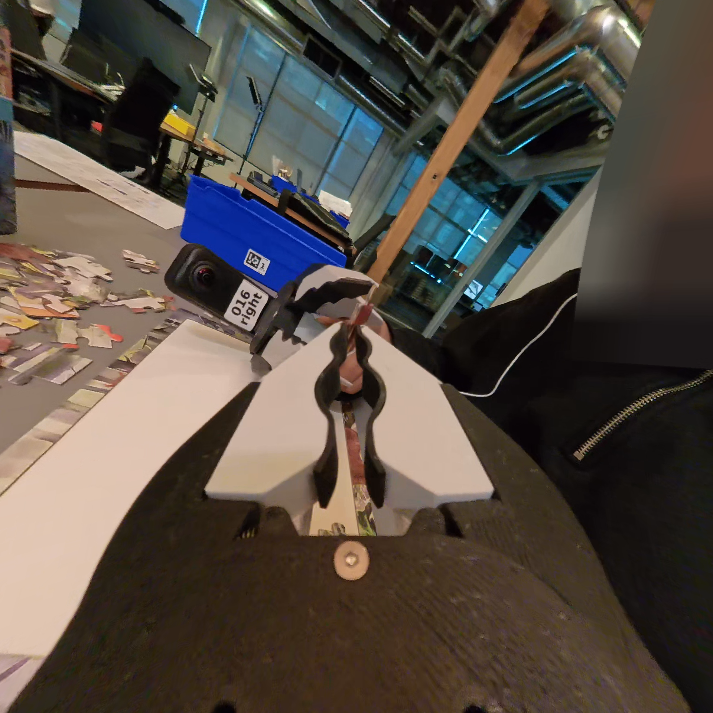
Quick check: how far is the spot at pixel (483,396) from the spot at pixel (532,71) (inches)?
roughly 128.8 inches
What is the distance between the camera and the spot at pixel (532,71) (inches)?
roughly 92.0 inches
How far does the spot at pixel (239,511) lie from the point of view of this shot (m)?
roughly 0.061 metres
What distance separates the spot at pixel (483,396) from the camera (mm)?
roughly 331 millimetres
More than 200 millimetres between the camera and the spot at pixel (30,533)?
no
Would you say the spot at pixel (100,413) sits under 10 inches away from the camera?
yes
